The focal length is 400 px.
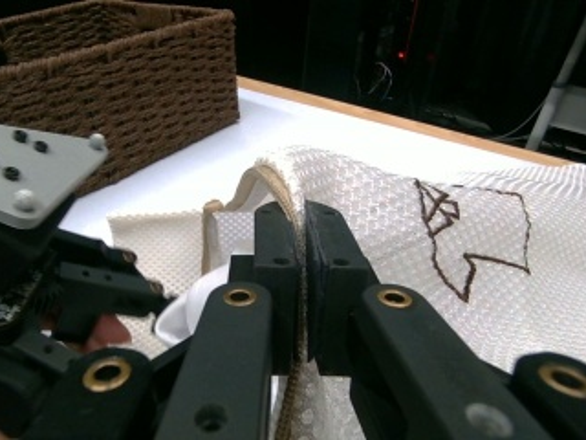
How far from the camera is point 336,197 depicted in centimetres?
18.1

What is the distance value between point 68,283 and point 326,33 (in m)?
1.593

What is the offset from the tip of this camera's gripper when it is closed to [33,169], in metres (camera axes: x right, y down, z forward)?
(-0.084, -0.023, 0.011)

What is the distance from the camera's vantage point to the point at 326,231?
0.093 metres

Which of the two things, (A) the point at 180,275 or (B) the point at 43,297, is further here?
(A) the point at 180,275

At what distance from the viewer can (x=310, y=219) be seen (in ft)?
0.328

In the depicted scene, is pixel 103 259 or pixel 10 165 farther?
pixel 103 259

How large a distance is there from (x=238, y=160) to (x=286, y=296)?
348 mm

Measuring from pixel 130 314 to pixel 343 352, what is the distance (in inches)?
5.36

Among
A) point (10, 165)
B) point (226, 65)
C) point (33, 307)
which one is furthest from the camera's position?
point (226, 65)

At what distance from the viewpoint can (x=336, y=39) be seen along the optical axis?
157.1cm

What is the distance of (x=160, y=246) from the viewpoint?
0.250 meters

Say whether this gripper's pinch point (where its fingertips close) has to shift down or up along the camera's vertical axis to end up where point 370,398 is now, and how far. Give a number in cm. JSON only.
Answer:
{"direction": "down", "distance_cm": 2.5}

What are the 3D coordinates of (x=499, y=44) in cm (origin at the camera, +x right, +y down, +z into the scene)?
(86.7, -74.0, 175.2)

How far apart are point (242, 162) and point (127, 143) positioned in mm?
115

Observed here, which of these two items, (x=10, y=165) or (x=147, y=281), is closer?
(x=10, y=165)

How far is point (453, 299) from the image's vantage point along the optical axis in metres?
0.217

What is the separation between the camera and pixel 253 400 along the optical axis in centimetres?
4.9

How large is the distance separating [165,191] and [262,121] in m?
0.174

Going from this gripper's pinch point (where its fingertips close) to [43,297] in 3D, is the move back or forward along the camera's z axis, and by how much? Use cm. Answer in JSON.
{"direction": "forward", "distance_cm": 3.5}

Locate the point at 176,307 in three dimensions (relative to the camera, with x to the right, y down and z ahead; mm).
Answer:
(-54, 41, 181)

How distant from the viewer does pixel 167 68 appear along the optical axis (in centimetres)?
38.1

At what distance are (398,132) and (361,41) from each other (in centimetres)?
143.1

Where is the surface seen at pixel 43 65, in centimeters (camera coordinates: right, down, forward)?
(-19.3, -12.0, 29.0)

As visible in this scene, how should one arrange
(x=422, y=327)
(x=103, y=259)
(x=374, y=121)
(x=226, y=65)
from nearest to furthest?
1. (x=422, y=327)
2. (x=103, y=259)
3. (x=226, y=65)
4. (x=374, y=121)

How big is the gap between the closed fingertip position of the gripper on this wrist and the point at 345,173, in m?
0.083

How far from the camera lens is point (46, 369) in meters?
0.110
